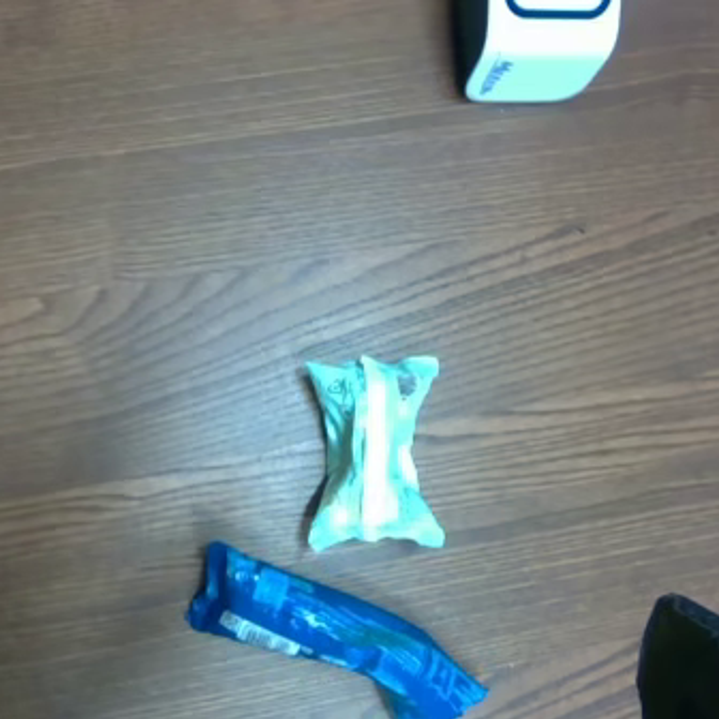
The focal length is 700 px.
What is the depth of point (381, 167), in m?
0.483
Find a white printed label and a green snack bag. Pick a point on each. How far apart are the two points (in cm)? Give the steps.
White printed label: at (249, 632), depth ≈ 40.2 cm
Green snack bag: at (373, 510), depth ≈ 41.1 cm
Offset across the image ≈ 10.1 cm
Depth offset = 41.1 - 40.2 = 0.9 cm
Total distance = sqrt(offset across the image^2 + depth offset^2) = sqrt(10.1^2 + 0.9^2) = 10.1 cm
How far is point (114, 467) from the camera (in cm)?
43.7
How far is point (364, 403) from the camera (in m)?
0.414
